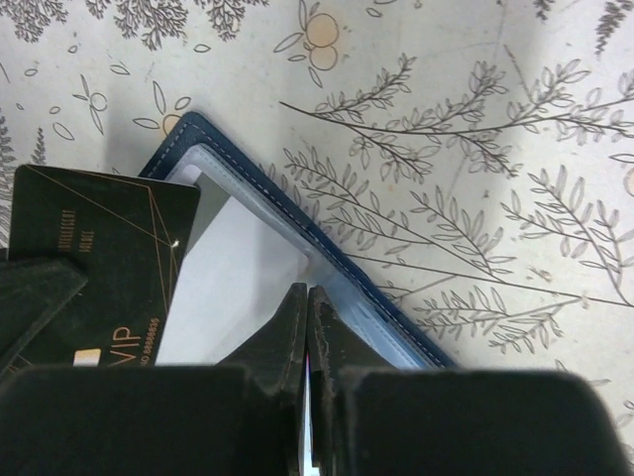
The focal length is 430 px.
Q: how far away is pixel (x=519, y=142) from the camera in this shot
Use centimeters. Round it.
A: roughly 13 centimeters
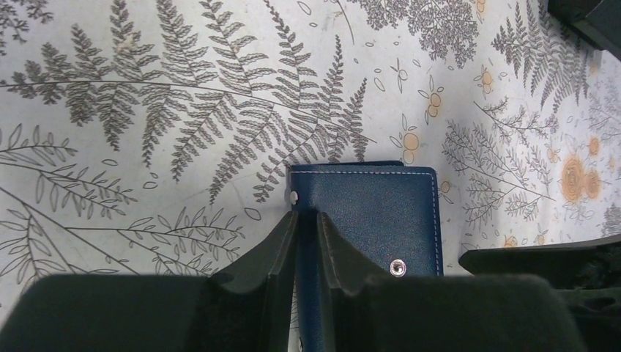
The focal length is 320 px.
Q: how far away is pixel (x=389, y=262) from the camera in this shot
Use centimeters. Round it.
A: roughly 16 centimeters
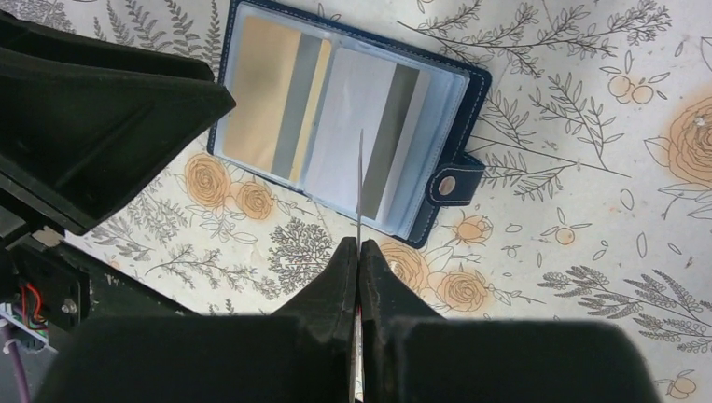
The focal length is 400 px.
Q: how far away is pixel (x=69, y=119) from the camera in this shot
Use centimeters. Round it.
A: roughly 15 centimeters
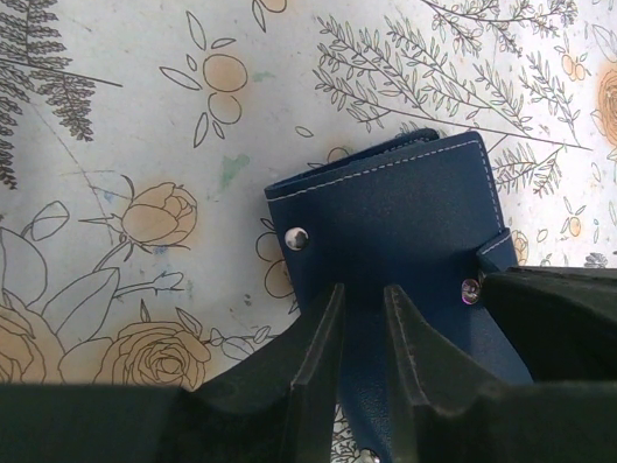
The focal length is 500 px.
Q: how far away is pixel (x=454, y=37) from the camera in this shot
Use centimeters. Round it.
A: roughly 19 centimeters
